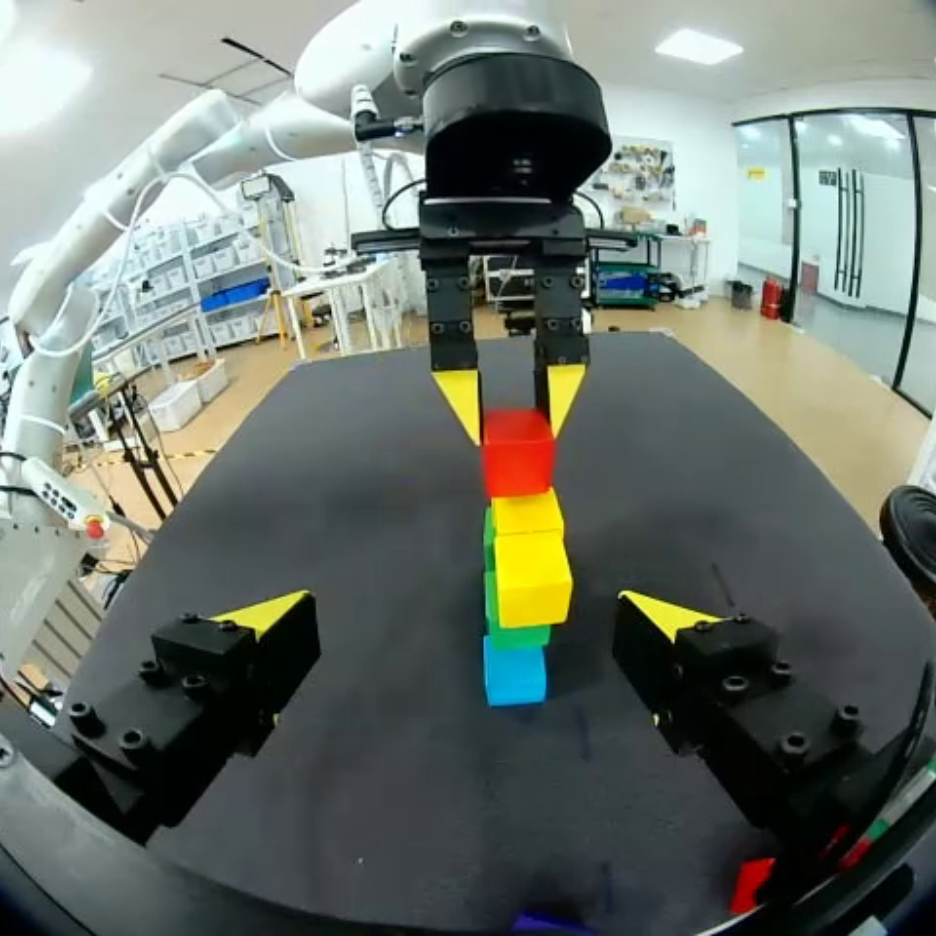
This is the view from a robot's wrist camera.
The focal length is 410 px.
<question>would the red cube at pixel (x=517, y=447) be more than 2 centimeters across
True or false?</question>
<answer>true</answer>
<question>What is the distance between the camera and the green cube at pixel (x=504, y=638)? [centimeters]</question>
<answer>about 18.6 centimeters</answer>
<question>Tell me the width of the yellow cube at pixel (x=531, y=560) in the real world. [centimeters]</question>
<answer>about 2.9 centimeters</answer>
